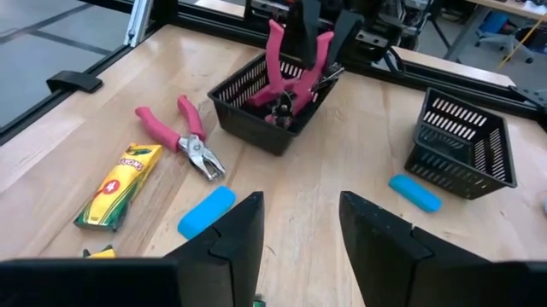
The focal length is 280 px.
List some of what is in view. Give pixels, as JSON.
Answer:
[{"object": "black mesh basket", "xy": [255, 128]}]

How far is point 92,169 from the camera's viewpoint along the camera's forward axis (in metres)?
0.28

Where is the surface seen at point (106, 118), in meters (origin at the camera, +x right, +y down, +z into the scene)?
(-0.202, -0.042, 0.327)

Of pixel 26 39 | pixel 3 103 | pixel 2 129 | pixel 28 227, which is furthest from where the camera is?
pixel 26 39

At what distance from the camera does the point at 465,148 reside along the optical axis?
414 millimetres

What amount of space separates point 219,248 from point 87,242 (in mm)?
225

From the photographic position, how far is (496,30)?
3.29 m

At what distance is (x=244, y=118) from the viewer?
306 millimetres

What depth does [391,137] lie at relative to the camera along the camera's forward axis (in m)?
0.40

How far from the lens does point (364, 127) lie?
40.9cm

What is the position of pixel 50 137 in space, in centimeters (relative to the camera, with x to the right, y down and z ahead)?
(-24.1, -1.7, 29.3)

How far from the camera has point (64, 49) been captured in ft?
5.12

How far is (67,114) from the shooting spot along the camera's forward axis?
12.56 inches

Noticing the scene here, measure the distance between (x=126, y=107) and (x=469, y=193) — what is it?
1.412ft

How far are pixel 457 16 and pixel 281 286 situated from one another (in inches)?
151.95

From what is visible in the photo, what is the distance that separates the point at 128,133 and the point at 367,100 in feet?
1.19

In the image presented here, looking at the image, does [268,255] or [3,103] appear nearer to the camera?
[268,255]

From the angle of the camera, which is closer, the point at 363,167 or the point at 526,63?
the point at 363,167
